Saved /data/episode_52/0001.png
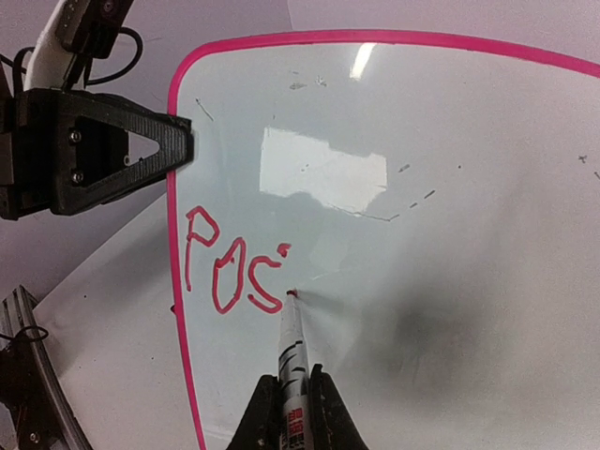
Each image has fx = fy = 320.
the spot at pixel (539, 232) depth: 10.3 centimetres
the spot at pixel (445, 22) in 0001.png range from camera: 42.9 centimetres
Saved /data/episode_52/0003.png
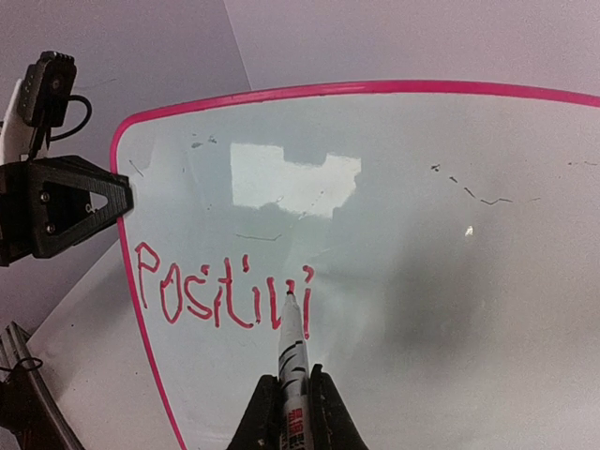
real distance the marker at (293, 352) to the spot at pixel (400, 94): 11.8 centimetres
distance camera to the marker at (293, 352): 10.2 centimetres
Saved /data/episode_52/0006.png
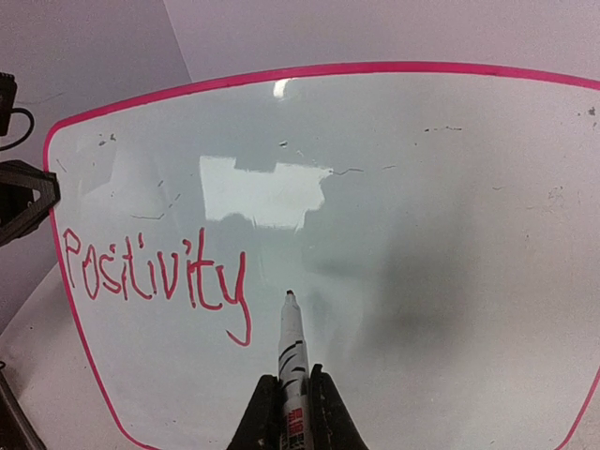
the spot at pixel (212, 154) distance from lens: 17.1 centimetres
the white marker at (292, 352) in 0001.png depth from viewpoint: 10.4 centimetres
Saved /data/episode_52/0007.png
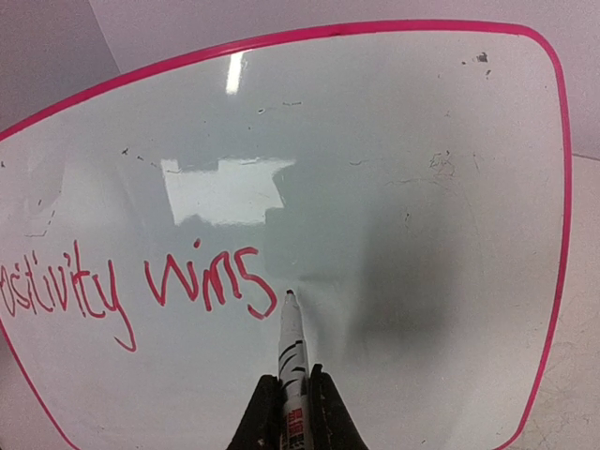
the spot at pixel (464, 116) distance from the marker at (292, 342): 12.4 centimetres
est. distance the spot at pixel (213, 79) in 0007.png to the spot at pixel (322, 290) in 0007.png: 11.4 centimetres
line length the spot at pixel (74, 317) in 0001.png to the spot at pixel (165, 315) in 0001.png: 16.6 centimetres
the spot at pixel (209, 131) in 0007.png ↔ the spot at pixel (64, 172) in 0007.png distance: 9.5 centimetres
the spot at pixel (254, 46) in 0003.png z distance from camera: 66.1 centimetres
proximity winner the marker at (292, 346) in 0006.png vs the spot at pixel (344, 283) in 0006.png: the marker at (292, 346) in 0006.png
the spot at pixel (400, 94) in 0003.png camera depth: 13.4 centimetres
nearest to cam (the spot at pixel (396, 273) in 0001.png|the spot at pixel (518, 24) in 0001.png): the spot at pixel (396, 273) in 0001.png
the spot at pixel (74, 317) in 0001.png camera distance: 38.8 centimetres
